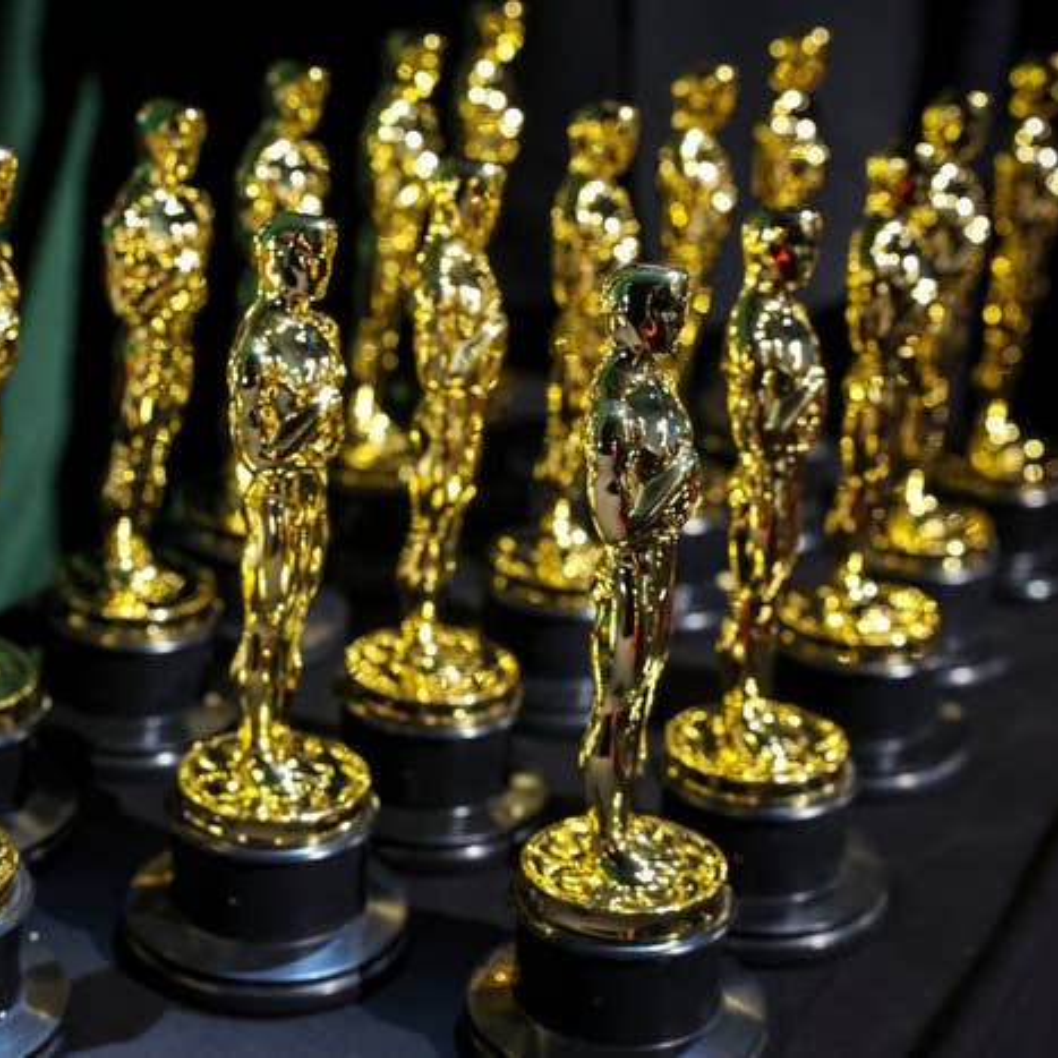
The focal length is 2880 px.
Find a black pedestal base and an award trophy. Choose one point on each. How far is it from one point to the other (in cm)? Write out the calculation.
Black pedestal base: pixel (263, 927), depth ~ 128.7 cm
Award trophy: pixel (272, 778), depth ~ 128.5 cm
Offset in the image plane ~ 6.7 cm
Depth offset = 128.7 - 128.5 = 0.2 cm
Distance = sqrt(offset in the image plane**2 + depth offset**2) = sqrt(6.7**2 + 0.2**2) = 6.7 cm
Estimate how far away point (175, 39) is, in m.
1.850
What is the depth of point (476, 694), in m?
1.415
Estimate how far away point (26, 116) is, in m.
1.751
